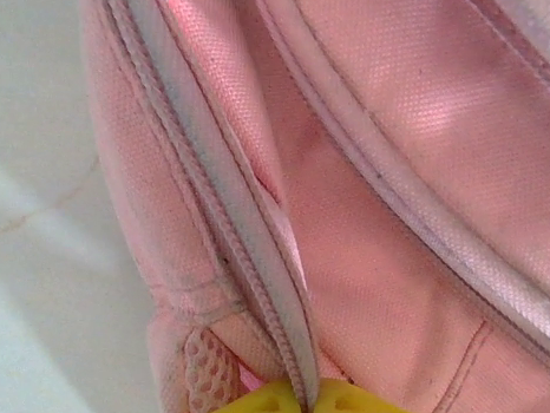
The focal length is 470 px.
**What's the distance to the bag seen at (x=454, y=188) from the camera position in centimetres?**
12

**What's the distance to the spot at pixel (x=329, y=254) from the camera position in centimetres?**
12

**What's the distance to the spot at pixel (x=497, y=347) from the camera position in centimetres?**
12

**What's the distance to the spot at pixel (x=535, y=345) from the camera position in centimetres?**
12

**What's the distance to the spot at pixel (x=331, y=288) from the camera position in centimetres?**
12

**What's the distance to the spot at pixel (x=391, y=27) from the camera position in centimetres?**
11

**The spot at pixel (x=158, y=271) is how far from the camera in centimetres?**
9

